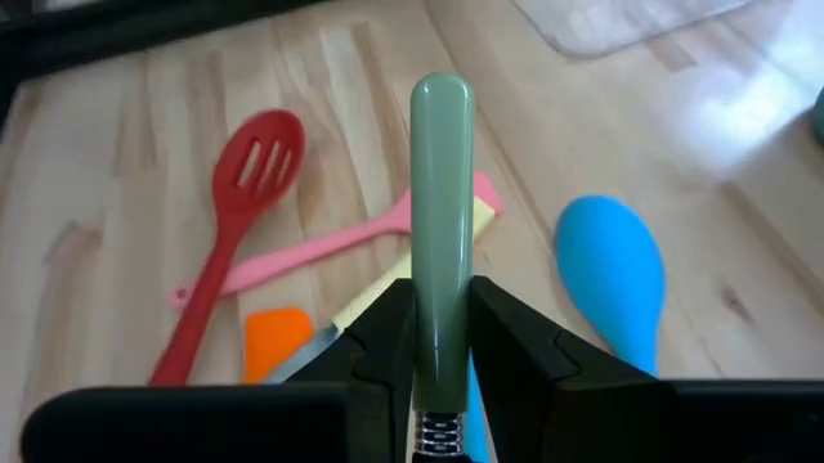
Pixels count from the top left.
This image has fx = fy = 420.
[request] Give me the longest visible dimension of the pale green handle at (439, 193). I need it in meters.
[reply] 0.080
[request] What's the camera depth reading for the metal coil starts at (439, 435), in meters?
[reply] 0.097
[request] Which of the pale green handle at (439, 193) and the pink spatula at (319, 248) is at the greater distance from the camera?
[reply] pink spatula
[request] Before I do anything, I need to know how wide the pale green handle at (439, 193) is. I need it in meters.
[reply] 0.014
